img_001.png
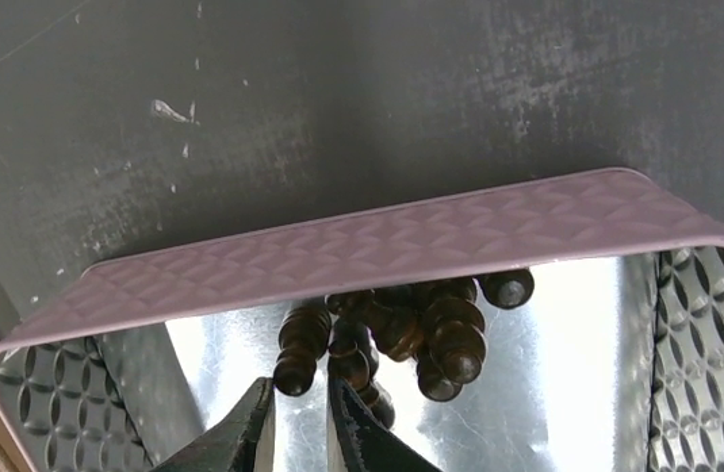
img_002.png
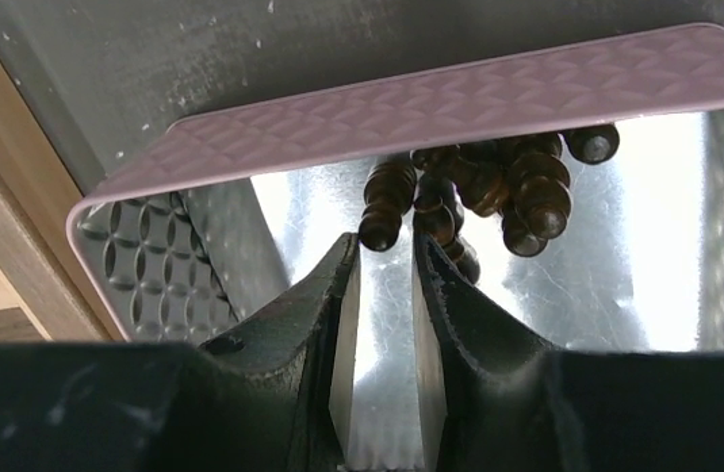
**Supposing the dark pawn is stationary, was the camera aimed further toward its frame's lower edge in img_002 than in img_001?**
yes

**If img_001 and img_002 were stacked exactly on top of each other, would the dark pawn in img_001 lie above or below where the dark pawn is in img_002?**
below

